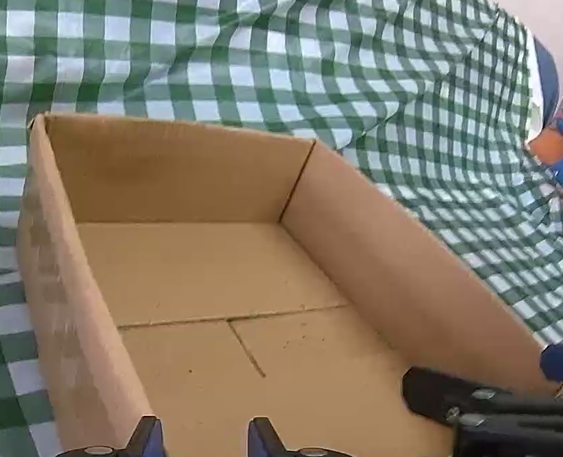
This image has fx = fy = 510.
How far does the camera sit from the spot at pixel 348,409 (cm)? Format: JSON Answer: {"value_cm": 35.6}
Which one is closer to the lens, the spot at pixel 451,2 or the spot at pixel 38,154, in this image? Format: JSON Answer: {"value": "spot at pixel 38,154"}
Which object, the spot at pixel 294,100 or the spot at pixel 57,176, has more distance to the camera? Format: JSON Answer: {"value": "spot at pixel 294,100"}
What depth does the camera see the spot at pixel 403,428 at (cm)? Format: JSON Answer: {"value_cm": 35.7}
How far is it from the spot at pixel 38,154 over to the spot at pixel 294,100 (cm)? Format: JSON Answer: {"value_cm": 47.0}
